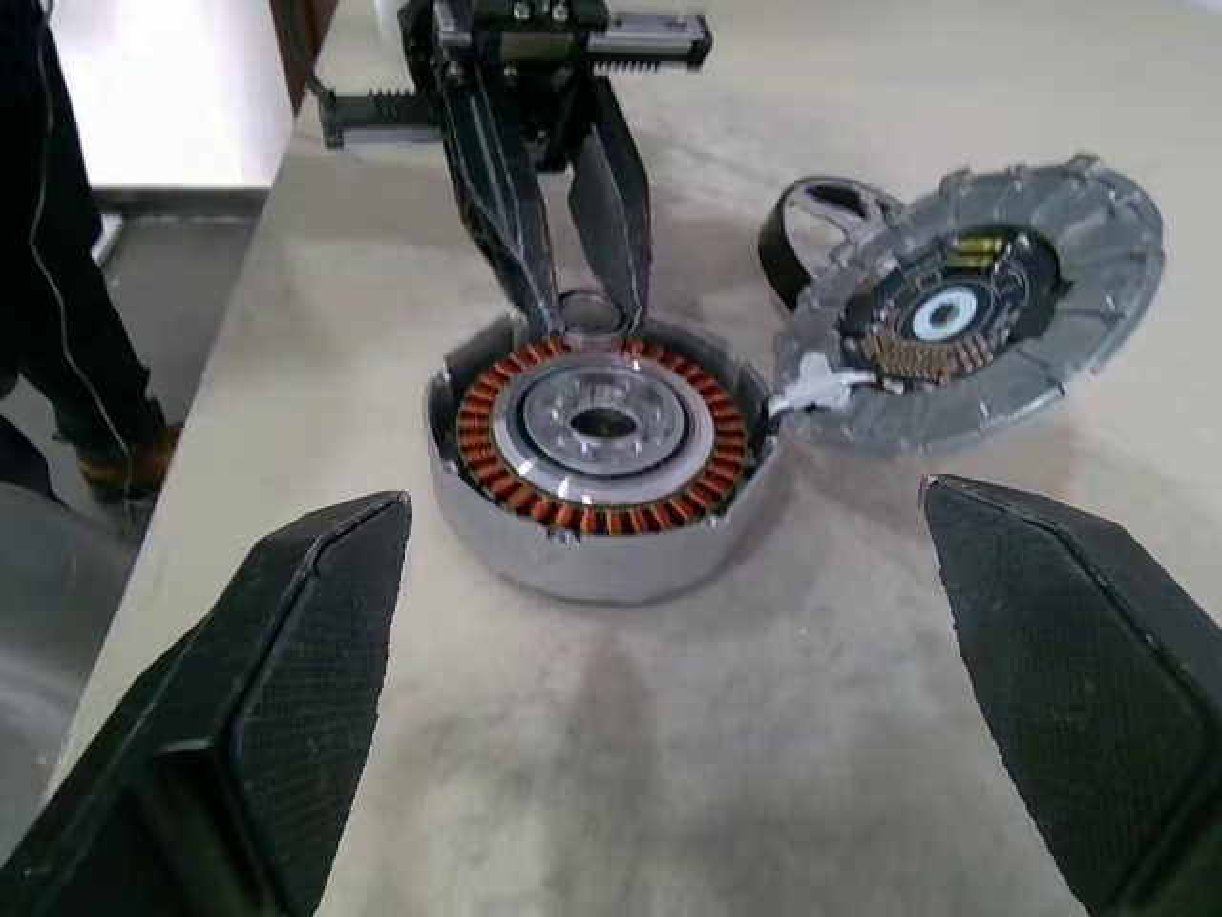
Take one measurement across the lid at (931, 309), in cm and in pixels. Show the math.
Actual size ≈ 8.8 cm
Opposite edges: (793, 321), (1154, 290)
Apparent size = √((1154 − 793)² + (321 − 290)²) = 362 px
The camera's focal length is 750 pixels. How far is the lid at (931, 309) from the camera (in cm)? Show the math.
Distance = focal length × actual size ÷ apparent size = 750 × 8.8 ÷ 362 = 18.2 cm
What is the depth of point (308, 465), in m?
0.21
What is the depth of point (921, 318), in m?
0.19
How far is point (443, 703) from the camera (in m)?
0.16
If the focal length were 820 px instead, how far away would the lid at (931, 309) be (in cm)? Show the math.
Distance = focal length × actual size ÷ apparent size = 820 × 8.8 ÷ 362 = 19.9 cm
